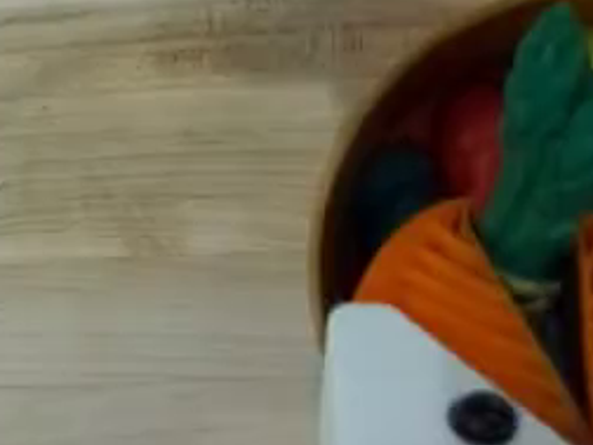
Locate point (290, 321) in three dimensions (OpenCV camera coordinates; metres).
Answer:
(-0.002, 0.035, 0.300)

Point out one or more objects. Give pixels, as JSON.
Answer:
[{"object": "vegetable", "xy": [570, 123]}]

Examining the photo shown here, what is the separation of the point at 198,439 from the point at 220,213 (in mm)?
80

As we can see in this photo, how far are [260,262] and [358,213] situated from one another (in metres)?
0.066

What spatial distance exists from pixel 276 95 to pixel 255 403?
10.9 centimetres

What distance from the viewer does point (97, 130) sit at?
1.012 feet

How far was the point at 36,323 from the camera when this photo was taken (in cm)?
30.7

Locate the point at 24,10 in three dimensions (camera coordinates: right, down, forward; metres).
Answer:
(-0.099, -0.077, 0.313)

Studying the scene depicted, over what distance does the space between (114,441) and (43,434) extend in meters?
0.026

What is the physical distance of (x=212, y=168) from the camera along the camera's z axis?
30.5 centimetres

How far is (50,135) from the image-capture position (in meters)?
0.310

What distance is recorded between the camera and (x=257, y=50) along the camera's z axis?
305 millimetres

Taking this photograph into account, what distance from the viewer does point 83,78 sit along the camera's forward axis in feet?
1.016

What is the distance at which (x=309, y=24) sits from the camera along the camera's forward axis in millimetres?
305

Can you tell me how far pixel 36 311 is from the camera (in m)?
0.307
